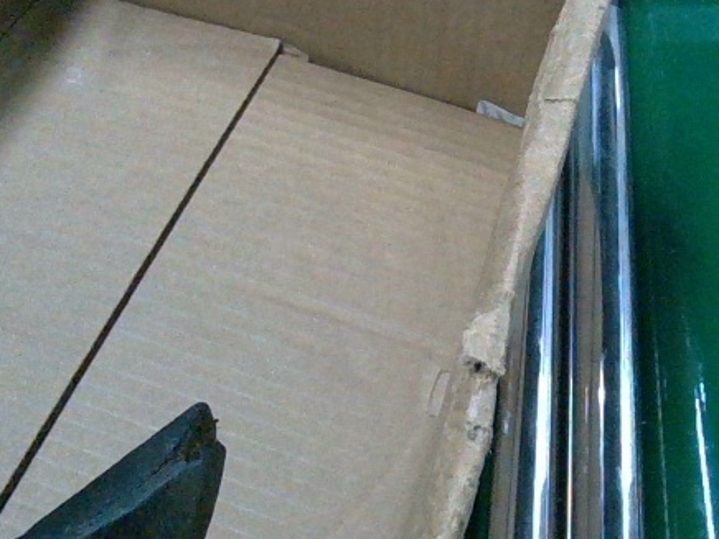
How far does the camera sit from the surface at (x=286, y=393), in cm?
Depth: 26.6 centimeters.
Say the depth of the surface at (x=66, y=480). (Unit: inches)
Somewhere near 10.0 inches.
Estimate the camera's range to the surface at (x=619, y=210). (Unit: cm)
28.1 centimeters, roughly.
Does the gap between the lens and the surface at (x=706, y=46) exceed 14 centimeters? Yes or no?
yes
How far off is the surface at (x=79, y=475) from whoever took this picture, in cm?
Roughly 25.4 centimeters from the viewpoint.
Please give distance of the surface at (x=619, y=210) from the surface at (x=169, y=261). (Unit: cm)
Roughly 19.9 centimeters.
